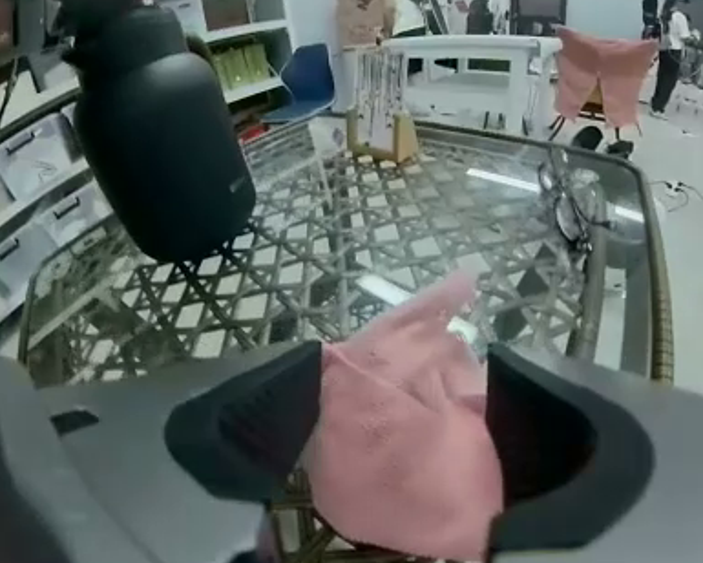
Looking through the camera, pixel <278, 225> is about 29.2 cm away.
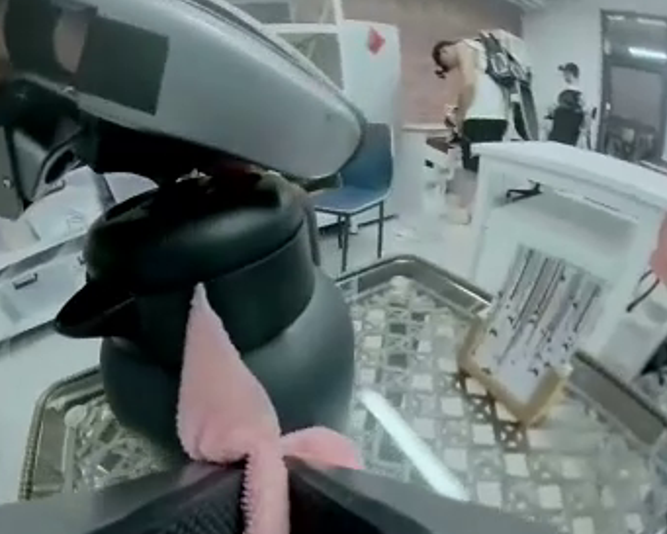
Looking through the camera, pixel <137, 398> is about 8.7 cm away.
